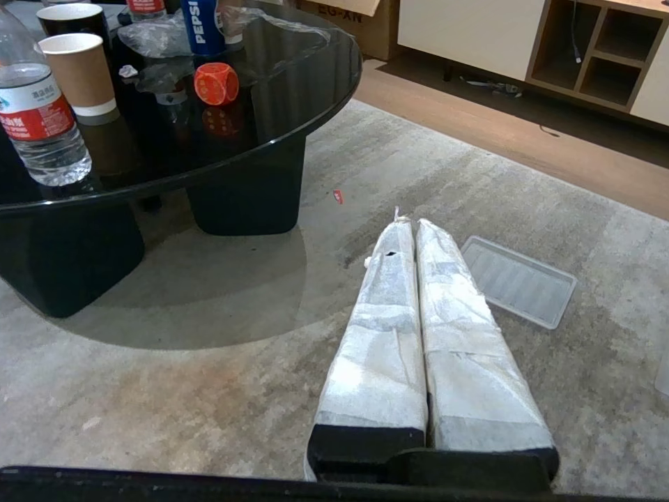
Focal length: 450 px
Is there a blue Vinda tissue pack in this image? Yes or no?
No

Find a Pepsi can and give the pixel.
(203,24)

